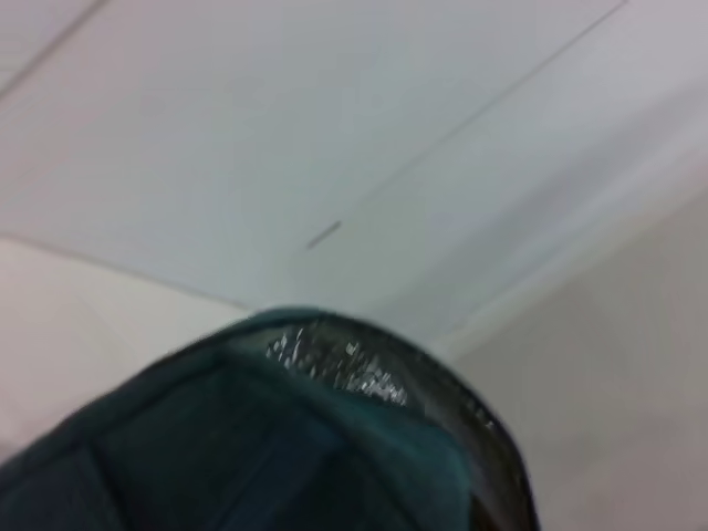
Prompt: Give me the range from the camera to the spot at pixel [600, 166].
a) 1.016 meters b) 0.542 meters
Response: a

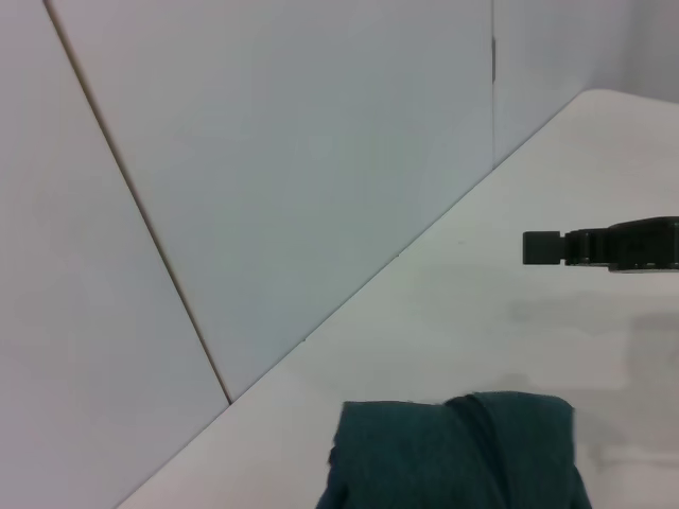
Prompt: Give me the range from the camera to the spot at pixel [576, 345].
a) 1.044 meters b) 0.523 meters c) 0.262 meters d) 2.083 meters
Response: b

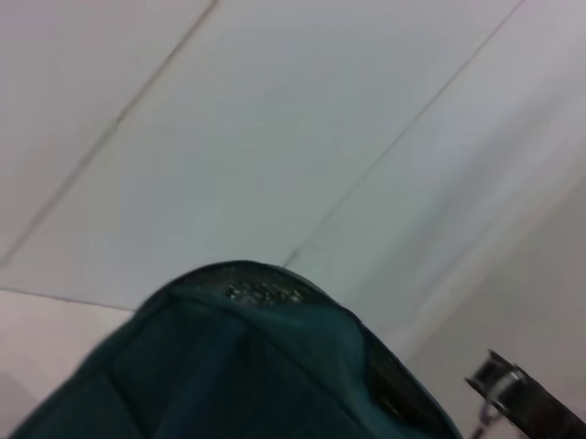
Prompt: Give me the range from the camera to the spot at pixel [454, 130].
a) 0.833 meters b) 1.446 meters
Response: a

